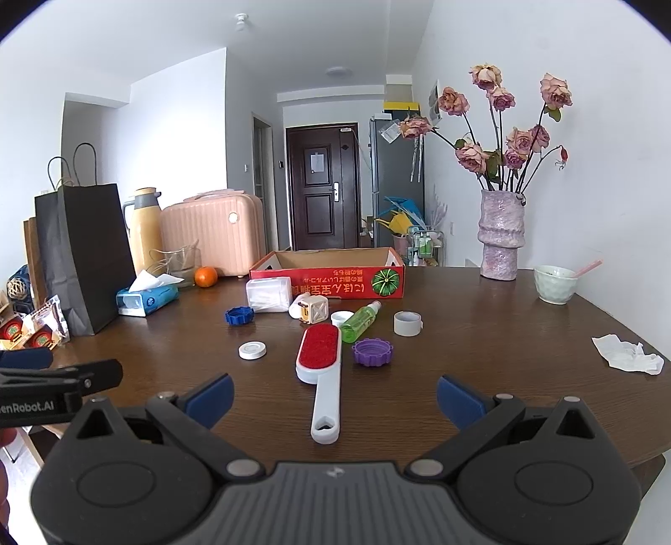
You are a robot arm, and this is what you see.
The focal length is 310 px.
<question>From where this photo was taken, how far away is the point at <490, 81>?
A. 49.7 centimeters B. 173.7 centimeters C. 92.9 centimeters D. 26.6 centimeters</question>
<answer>A. 49.7 centimeters</answer>
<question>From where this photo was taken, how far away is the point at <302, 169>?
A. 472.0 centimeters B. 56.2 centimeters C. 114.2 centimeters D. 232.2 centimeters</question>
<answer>A. 472.0 centimeters</answer>
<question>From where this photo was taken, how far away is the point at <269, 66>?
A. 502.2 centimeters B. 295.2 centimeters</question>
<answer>B. 295.2 centimeters</answer>
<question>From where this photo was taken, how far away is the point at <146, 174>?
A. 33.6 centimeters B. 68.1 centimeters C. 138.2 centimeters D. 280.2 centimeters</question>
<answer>D. 280.2 centimeters</answer>
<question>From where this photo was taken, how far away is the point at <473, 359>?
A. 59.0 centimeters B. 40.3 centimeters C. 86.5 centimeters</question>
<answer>B. 40.3 centimeters</answer>
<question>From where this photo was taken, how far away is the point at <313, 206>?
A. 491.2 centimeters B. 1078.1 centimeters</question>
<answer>A. 491.2 centimeters</answer>
